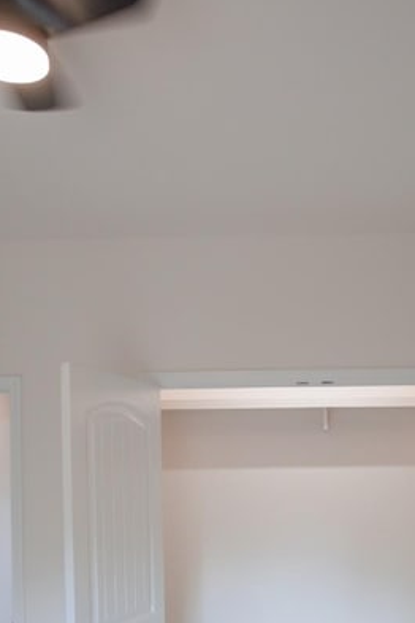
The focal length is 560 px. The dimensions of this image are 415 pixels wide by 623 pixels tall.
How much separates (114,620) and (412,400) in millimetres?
1837

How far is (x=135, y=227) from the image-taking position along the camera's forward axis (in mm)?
2756

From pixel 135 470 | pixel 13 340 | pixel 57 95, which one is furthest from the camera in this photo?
pixel 13 340

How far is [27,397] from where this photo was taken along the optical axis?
2.79 m

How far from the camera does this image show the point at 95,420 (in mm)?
2238

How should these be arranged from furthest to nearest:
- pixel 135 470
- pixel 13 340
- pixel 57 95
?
pixel 13 340, pixel 135 470, pixel 57 95

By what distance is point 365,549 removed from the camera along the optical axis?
9.43 feet

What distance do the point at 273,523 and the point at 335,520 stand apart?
1.17 feet

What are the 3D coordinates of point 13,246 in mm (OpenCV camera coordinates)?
(-832, -218, 2977)

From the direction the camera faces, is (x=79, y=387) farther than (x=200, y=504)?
No

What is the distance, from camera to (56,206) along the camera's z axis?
261 centimetres

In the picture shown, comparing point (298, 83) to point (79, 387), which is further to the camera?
point (79, 387)

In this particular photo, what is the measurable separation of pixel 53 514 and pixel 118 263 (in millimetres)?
1177

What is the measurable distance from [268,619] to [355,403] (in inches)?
52.3

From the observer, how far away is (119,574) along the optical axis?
2.18 m

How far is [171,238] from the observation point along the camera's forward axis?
9.25ft

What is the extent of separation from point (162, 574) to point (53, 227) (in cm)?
159

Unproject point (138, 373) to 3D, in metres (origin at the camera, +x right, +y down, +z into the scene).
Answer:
(-0.30, 0.32, 2.70)

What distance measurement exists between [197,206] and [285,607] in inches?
83.0

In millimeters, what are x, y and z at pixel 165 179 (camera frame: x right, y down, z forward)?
(-119, -423, 2341)

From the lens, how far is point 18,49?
1.40 meters

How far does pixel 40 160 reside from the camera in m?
2.28
